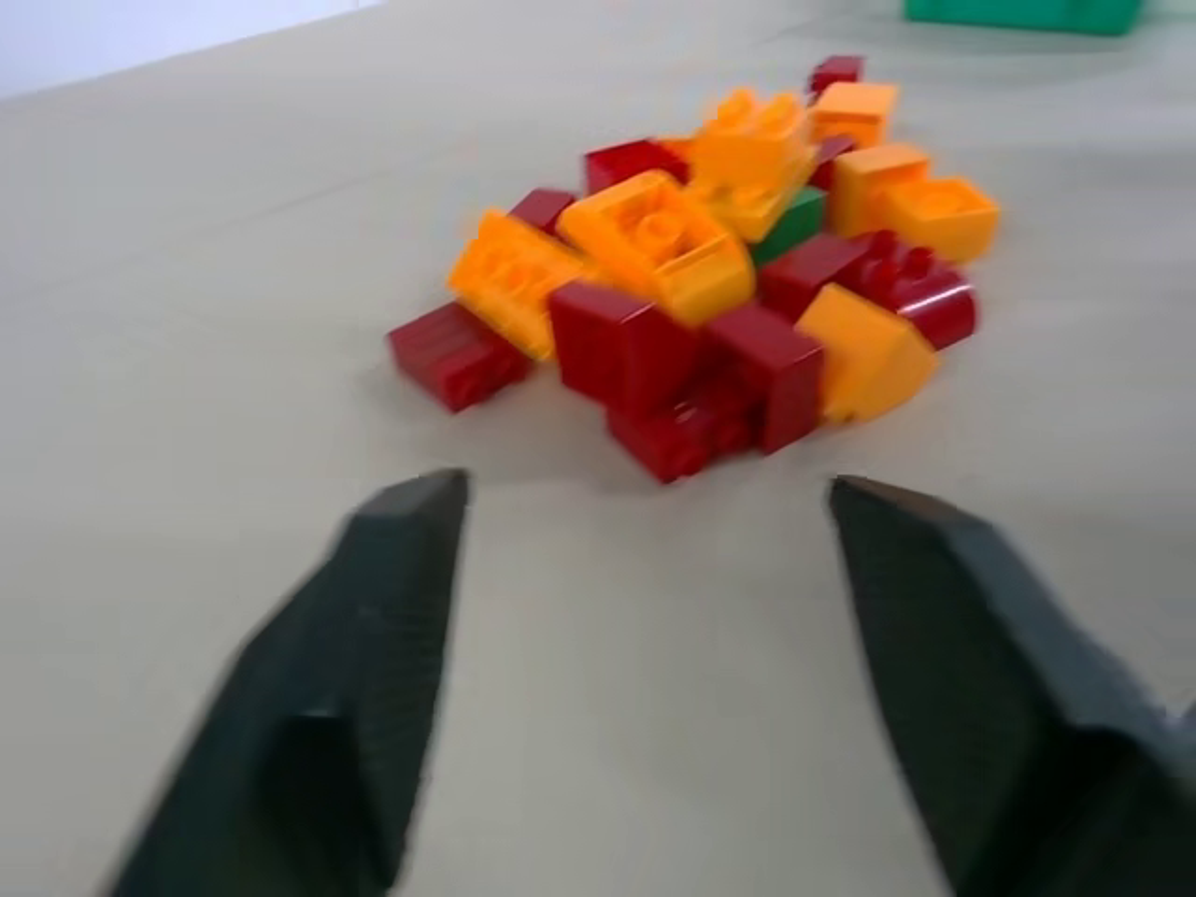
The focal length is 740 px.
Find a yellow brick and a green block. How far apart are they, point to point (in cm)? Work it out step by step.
Yellow brick: at (879, 355), depth: about 18.8 cm
Green block: at (798, 223), depth: about 22.9 cm
Difference in the image plane: about 4.8 cm
Depth difference = 22.9 - 18.8 = 4.1 cm
Straight-line distance = sqrt(difference in the image plane^2 + depth difference^2) = sqrt(4.8^2 + 4.1^2) = 6.3 cm
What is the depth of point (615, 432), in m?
0.201
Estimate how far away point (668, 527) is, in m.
0.180
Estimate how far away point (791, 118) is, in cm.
22.3
